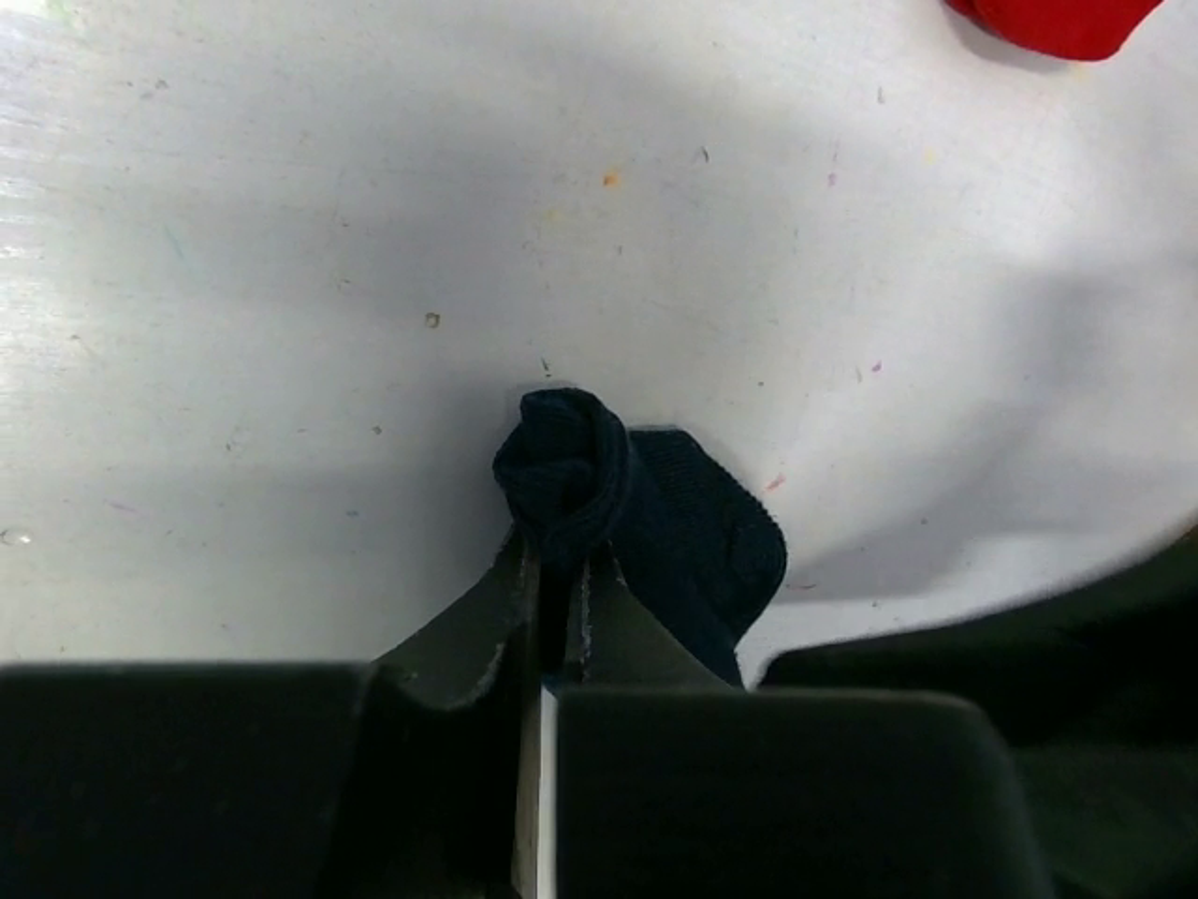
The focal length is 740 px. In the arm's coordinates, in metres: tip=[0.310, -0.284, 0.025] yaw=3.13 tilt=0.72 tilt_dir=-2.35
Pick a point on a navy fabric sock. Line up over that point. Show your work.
Navy fabric sock: at (697, 544)
Spot straight below the gripper: (534, 511)
Error right in the picture ≈ 0.034 m
Error up in the picture ≈ -0.010 m
Picture right, in the arm's axes = (cos(yaw), sin(yaw)) = (cos(3.13), sin(3.13)) = (-1.000, 0.012)
Picture up, in the arm's axes = (-sin(yaw), cos(yaw)) = (-0.012, -1.000)
Move = error right · picture right + error up · picture up = 0.034 · (-1.000, 0.012) + (-0.010) · (-0.012, -1.000) = (-0.034, 0.010) m
Target = tip + move = (0.310, -0.284) + (-0.034, 0.010) = (0.276, -0.274) m
Length of the move = √((-0.034)² + 0.010²) = 0.035 m
Lined up before moving (within 0.02 m)? 0.035 ≥ 0.02, so no
